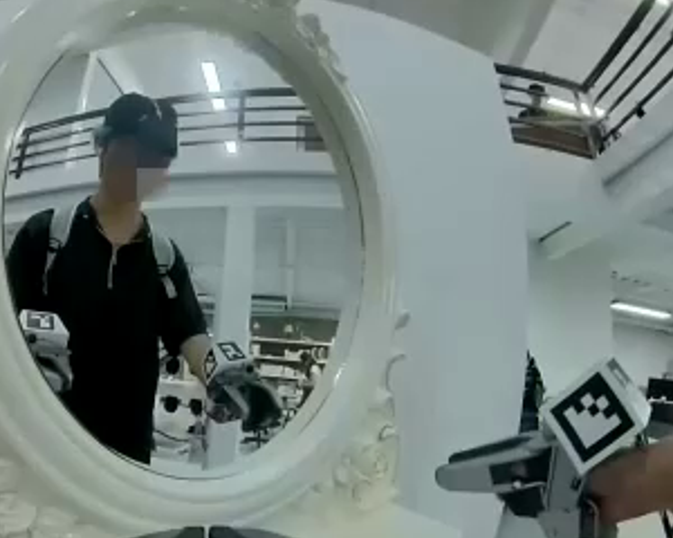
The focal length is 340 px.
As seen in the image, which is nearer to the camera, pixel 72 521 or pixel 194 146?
pixel 72 521

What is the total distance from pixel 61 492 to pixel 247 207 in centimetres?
301.3

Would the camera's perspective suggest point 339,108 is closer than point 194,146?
Yes

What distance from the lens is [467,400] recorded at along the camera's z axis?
73.9 centimetres

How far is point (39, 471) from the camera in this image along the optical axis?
0.148 m

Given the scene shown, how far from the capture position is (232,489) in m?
0.281

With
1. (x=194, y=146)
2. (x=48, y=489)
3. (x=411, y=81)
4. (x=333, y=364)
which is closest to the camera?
(x=48, y=489)

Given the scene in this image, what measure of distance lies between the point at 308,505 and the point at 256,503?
105 millimetres

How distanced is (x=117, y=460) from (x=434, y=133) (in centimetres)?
96.0

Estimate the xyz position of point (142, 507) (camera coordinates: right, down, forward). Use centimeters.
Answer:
(-15.0, 19.7, 20.1)

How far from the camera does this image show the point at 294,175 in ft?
9.881

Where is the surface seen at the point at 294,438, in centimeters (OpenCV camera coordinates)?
(-4.1, 20.6, 38.6)

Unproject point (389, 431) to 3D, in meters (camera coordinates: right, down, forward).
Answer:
(0.093, 0.240, 0.501)

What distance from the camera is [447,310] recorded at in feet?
2.533

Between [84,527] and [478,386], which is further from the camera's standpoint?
[478,386]

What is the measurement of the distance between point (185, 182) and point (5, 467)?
3111 mm

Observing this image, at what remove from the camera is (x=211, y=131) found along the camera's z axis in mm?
3129

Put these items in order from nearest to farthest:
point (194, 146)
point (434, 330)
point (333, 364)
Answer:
1. point (333, 364)
2. point (434, 330)
3. point (194, 146)

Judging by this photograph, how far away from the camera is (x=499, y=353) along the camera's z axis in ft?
2.630

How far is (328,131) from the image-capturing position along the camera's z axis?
0.547 meters

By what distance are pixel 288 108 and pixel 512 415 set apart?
3.297m

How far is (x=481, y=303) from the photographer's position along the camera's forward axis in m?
0.810

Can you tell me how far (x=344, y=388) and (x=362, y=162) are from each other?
0.327m
